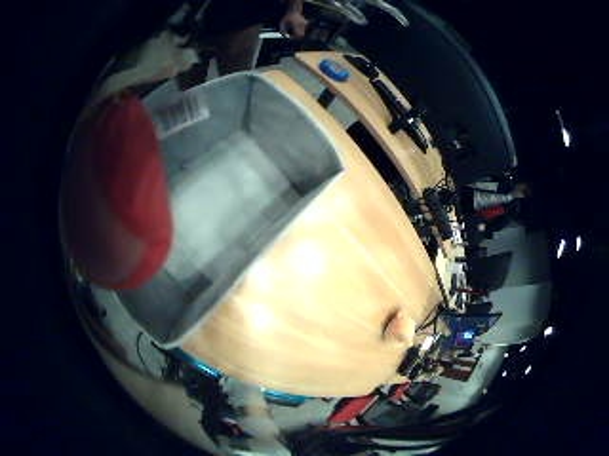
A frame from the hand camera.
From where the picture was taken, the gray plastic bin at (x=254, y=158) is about 0.284m away.
